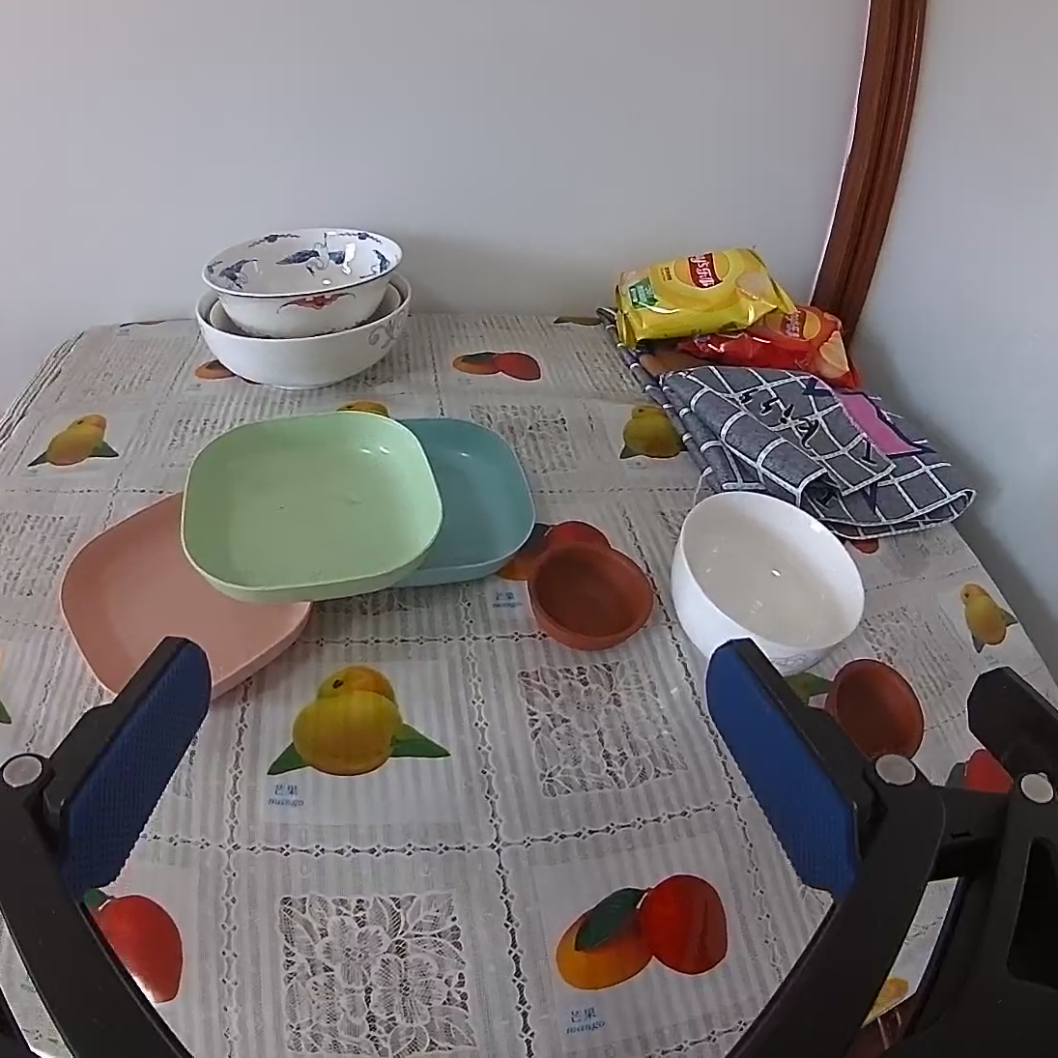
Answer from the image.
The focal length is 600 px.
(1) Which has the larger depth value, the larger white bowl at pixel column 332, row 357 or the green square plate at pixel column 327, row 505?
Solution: The larger white bowl.
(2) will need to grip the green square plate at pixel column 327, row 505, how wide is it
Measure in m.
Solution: 0.146 metres.
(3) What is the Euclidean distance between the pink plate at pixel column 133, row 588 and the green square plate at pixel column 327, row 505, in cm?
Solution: 13.4 centimetres.
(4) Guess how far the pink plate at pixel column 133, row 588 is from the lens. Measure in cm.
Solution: 32.1 centimetres.
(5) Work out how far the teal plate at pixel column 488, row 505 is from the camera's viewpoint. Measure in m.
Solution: 0.406 metres.
